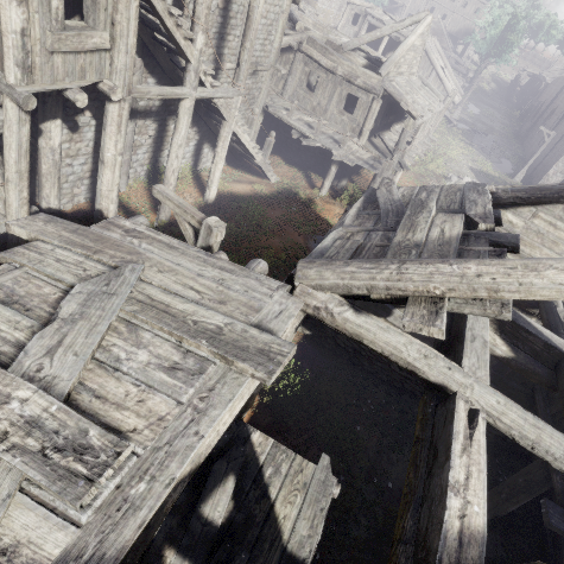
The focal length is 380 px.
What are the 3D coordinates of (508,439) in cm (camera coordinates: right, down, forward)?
(671, 466, 1074)

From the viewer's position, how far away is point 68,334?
346cm

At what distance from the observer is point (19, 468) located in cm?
252

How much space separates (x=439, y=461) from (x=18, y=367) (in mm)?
3906

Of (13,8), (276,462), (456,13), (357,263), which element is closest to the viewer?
(357,263)

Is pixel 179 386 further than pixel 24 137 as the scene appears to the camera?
No

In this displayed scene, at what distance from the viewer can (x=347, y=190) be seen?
68.7 feet

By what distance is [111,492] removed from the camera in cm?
262

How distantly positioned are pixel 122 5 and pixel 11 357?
8080 millimetres

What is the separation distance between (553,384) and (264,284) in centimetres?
537

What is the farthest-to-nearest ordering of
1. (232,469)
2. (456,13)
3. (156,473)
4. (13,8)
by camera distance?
(456,13) > (13,8) > (232,469) > (156,473)

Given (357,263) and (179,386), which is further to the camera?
(357,263)

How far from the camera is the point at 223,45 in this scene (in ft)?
46.7

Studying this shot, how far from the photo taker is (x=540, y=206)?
7396mm

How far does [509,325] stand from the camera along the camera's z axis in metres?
6.08

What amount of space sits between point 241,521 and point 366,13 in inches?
1539

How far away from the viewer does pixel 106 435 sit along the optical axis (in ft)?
9.14

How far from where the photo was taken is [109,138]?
9861mm

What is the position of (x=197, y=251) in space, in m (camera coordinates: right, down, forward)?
(-1.08, -0.40, 5.05)

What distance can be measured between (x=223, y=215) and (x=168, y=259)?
421 inches

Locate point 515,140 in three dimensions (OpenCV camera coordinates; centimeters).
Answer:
(2904, -1751, 4480)

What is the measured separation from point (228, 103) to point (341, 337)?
843 cm

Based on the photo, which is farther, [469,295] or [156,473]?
[469,295]
